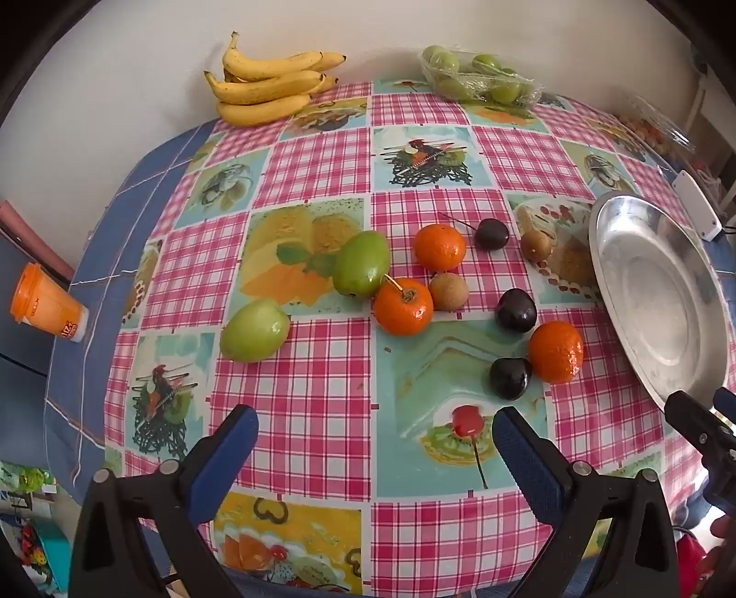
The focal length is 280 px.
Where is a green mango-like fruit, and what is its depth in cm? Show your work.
Pixel: (364, 258)
Endpoints: (336, 257), (388, 270)
Span in pixels = √((388 − 336)² + (270 − 257)²) = 54 px
Actual span ≈ 3.5 cm
Distance from the camera = focal length × actual span ÷ span in pixels = 280 × 3.5 ÷ 54 = 18.1 cm
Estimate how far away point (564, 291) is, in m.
0.186
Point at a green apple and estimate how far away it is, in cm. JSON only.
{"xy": [256, 330], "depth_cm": 16.8}
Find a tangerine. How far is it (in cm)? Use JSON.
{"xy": [555, 343], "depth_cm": 14.2}
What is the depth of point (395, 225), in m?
0.224
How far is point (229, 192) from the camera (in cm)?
27.5
